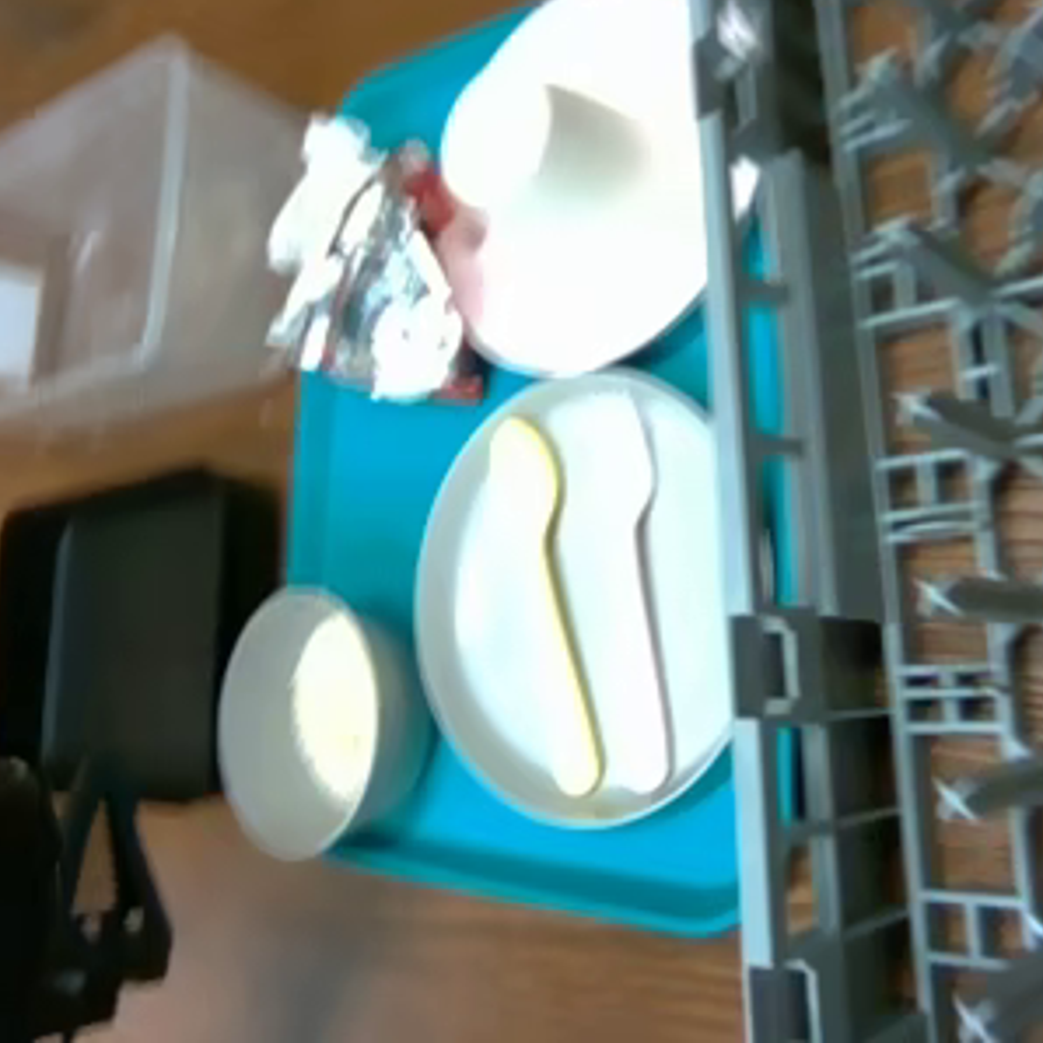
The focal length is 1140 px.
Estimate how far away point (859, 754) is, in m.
0.373
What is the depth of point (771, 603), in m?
0.340
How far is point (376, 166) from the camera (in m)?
0.563
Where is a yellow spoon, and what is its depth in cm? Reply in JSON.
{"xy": [519, 467], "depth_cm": 51.0}
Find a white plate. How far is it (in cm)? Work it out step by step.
Pixel: (481, 645)
Edges: (556, 382), (583, 822)
Size in the image = sqrt((583 - 556)^2 + (822 - 382)^2) = 441 px
Physical size ≈ 18.5 cm
Distance from the camera = focal length * physical size / size in the image = 1140 * 18.5 / 441 = 47.8 cm
